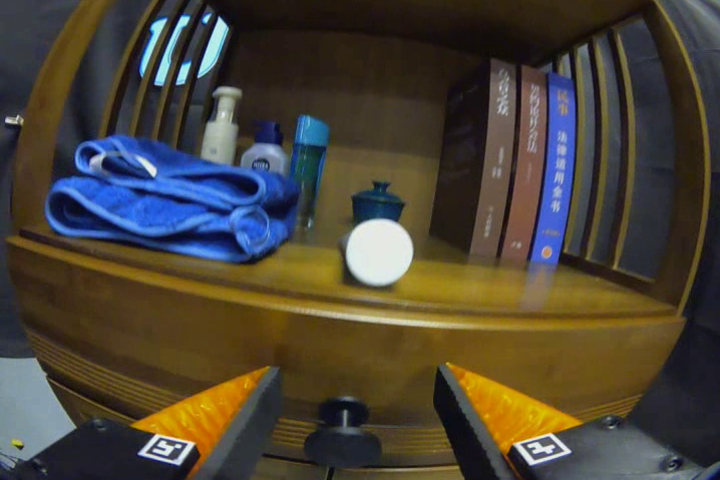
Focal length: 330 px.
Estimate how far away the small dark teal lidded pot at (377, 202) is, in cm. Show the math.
Actual size: about 5.9 cm
Edges: (352, 205), (401, 200)
Apparent size = sqrt((401 - 352)^2 + (205 - 200)^2) = 49 px
Depth = focal length * actual size / apparent size = 330 * 5.9 / 49 = 39.7 cm
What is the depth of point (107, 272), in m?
0.135
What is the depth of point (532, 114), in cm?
32.1
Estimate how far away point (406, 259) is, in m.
0.177
